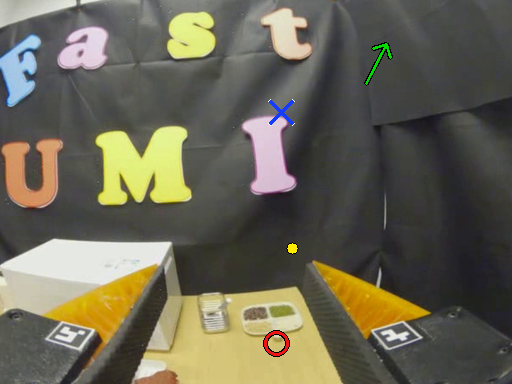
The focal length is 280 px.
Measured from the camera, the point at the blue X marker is ninety-six centimetres away.
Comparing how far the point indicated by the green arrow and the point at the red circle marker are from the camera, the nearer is the point at the red circle marker.
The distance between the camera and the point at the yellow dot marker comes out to one hundred one centimetres.
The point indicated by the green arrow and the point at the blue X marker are fifty-two centimetres apart.
